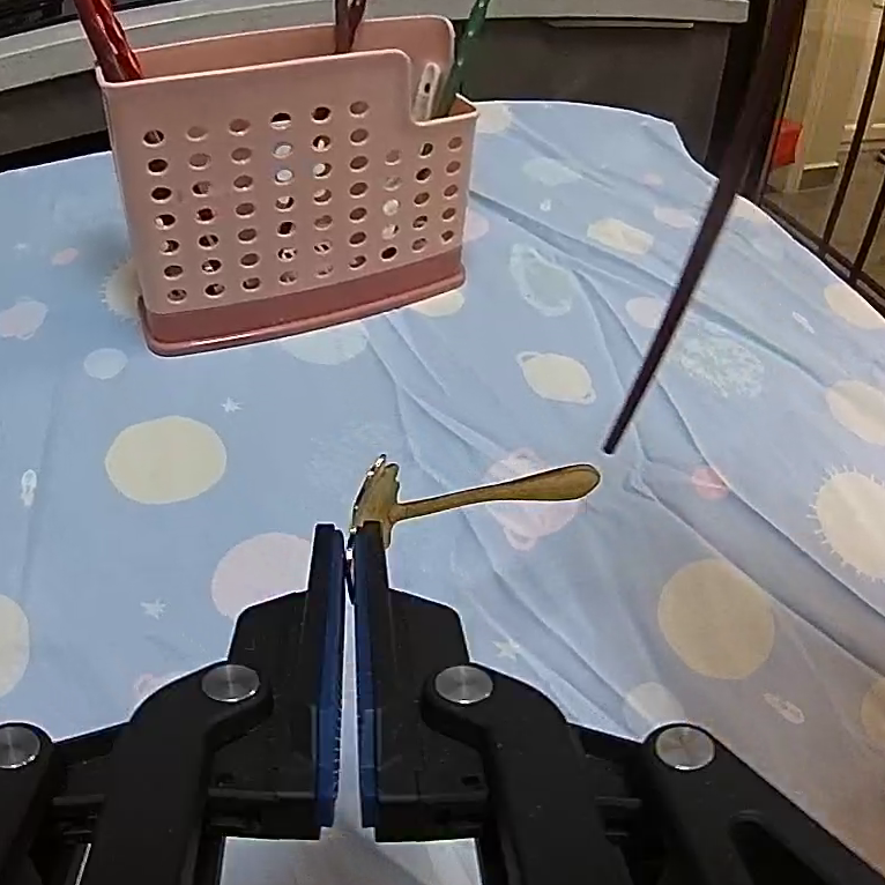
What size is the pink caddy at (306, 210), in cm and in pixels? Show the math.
Physical span ≈ 15.9 cm
Edge pixels: (275, 30), (326, 325)
Apparent span = sqrt((326 - 275)^2 + (325 - 30)^2) = 299 px
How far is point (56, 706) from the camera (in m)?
0.216
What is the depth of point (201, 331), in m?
0.362
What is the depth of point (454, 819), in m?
0.064
